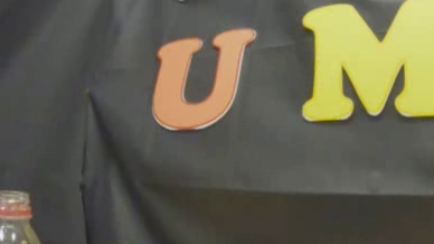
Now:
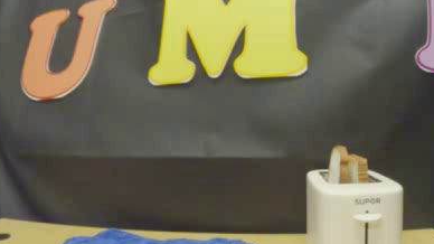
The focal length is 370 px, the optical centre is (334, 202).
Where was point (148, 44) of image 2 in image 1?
[298, 78]
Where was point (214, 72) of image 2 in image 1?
[374, 109]
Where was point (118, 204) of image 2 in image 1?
[266, 238]
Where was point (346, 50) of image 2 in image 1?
out of view
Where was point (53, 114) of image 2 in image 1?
[191, 145]
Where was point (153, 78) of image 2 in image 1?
[308, 114]
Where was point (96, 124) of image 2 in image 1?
[244, 157]
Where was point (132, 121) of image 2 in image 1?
[286, 155]
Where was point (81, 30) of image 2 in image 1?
[219, 61]
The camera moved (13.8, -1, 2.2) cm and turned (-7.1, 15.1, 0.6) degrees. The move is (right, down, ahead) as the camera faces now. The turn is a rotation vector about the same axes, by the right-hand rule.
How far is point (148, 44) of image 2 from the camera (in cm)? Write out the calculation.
Same point in image 1: (298, 78)
Lens distortion: too large to triangulate
Depth ≈ 69.7 cm
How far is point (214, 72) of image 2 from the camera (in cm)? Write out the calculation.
Same point in image 1: (374, 109)
Lens distortion: too large to triangulate
Depth ≈ 70.1 cm
